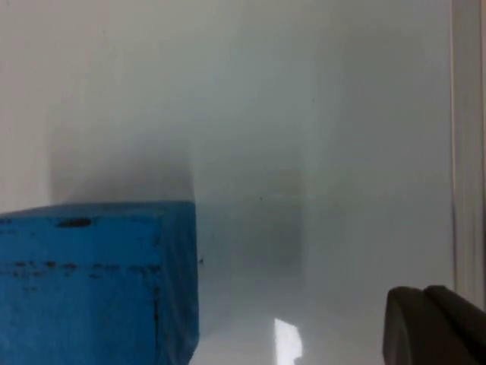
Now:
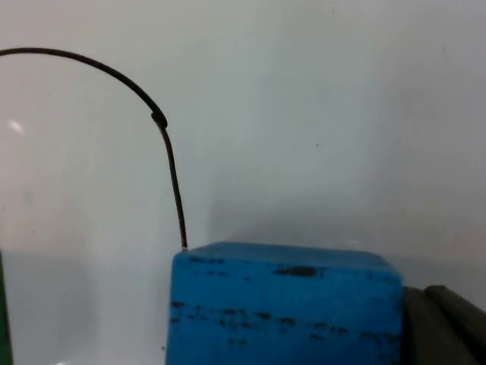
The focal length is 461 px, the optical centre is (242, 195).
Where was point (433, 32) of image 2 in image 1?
[98, 19]
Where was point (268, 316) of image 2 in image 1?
moved
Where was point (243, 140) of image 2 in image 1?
out of view
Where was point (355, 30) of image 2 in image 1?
[33, 22]
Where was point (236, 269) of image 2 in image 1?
moved
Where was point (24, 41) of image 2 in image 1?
out of view
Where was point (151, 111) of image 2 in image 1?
out of view
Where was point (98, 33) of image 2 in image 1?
out of view
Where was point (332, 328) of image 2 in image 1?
moved
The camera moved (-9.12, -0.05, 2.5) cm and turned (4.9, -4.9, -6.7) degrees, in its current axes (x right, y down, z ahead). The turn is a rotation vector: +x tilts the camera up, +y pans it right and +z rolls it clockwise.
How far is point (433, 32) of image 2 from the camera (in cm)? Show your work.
In image 1: (98, 19)
Lens distortion: small
Without the rotation = (98, 19) rotated by (-4.9, 4.9, 6.7) degrees = (162, 53)
Disparity in x = 162 − 433 = -271 px
Pixels from centre = 162 − 242 = -80 px
Depth = (focal length × move right − pixels from centre × move ahead) ÷ disparity = (461 × (-9.12) − (-80) × 2.5) ÷ (-271) = (-4204.32 − (-200)) ÷ (-271) = -4004.32 ÷ (-271) = 14.8 cm
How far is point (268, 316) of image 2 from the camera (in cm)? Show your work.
In image 1: it moved, so can't triangulate
Depth by eye ≈ 10.4 cm
